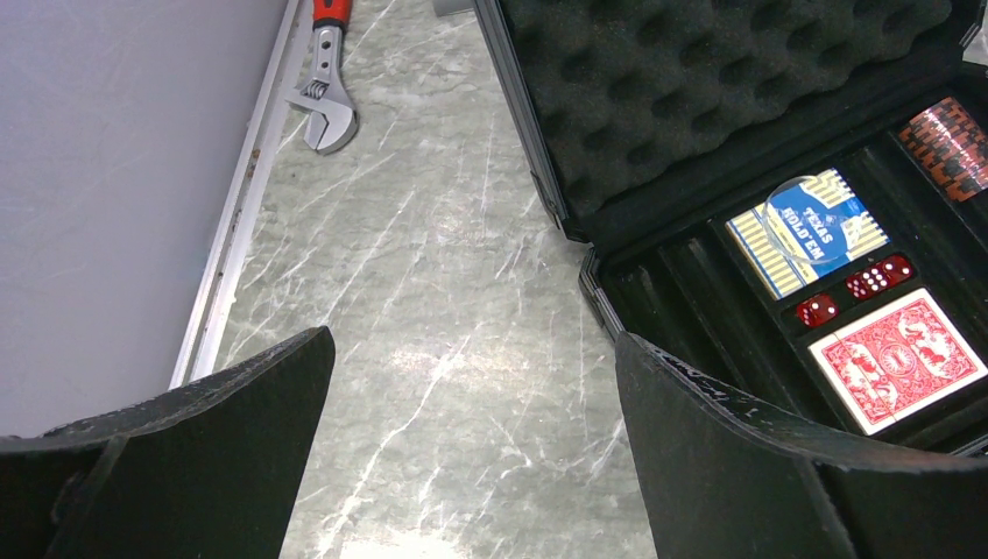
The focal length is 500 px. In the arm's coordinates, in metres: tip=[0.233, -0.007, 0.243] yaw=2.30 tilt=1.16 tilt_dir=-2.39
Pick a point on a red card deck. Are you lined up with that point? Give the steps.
Red card deck: at (896, 360)
Going straight down, the gripper lands at: (504, 389)
Offset right in the picture ~ 0.261 m
Offset up in the picture ~ 0.016 m
Picture right, in the arm's axes = (cos(yaw), sin(yaw)) = (cos(2.30), sin(2.30)) = (-0.666, 0.746)
Picture up, in the arm's axes = (-sin(yaw), cos(yaw)) = (-0.746, -0.666)
Move = offset right * picture right + offset up * picture up = 0.261 * (-0.666, 0.746) + 0.016 * (-0.746, -0.666) = (-0.186, 0.184) m
Goal = tip + move = (0.233, -0.007) + (-0.186, 0.184) = (0.047, 0.177) m
Distance to move = sqrt((-0.186)**2 + 0.184**2) = 0.262 m
Lined up (within 0.02 m)? 0.262 >= 0.02, so no
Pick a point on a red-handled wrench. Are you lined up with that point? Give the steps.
Red-handled wrench: at (320, 98)
Going straight down, the gripper lands at: (504, 389)
Offset right in the picture ~ -0.163 m
Offset up in the picture ~ 0.250 m
Picture right, in the arm's axes = (cos(yaw), sin(yaw)) = (cos(2.30), sin(2.30)) = (-0.666, 0.746)
Picture up, in the arm's axes = (-sin(yaw), cos(yaw)) = (-0.746, -0.666)
Move = offset right * picture right + offset up * picture up = -0.163 * (-0.666, 0.746) + 0.250 * (-0.746, -0.666) = (-0.078, -0.288) m
Goal = tip + move = (0.233, -0.007) + (-0.078, -0.288) = (0.155, -0.295) m
Distance to move = sqrt((-0.078)**2 + (-0.288)**2) = 0.298 m
Lined up (within 0.02 m)? 0.298 >= 0.02, so no
